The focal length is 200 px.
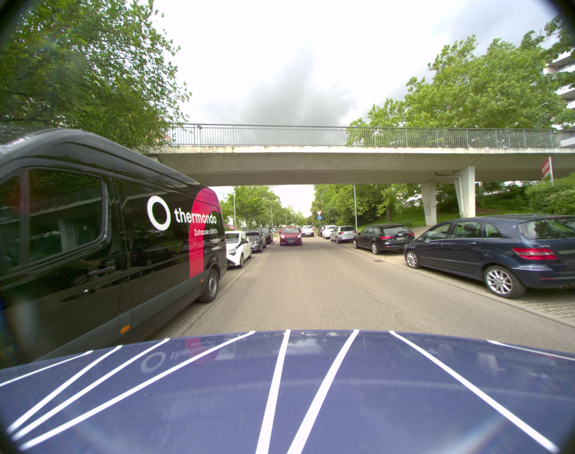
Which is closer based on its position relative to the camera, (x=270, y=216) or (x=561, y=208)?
(x=561, y=208)

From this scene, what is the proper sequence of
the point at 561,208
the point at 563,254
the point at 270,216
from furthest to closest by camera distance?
the point at 270,216 → the point at 561,208 → the point at 563,254

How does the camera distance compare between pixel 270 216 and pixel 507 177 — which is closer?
pixel 507 177

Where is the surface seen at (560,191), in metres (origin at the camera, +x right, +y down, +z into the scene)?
(10.62, -1.47, 7.89)

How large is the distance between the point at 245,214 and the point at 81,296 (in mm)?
37054

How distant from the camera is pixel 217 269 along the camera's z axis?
471cm

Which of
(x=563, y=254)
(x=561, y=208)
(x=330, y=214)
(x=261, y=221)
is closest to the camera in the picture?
(x=563, y=254)

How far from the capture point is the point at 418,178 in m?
15.6

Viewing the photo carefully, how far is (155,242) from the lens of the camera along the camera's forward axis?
259 cm

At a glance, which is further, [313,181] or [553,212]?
[313,181]

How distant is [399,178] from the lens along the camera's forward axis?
15384mm

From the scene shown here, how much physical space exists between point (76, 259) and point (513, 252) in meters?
6.28

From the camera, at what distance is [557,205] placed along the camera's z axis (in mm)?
7711

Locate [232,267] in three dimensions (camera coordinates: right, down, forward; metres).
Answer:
(-2.00, 1.36, 7.24)

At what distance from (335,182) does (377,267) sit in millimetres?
8990

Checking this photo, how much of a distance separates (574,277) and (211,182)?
589 inches

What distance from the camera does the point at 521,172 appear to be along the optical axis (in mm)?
16091

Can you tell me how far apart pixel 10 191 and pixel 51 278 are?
627 millimetres

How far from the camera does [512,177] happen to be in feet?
54.7

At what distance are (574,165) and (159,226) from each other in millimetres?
24781

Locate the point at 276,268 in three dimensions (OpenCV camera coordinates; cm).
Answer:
(-52, 162, 837)

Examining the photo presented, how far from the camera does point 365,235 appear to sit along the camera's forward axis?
11.0m

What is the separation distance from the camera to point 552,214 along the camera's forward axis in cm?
819
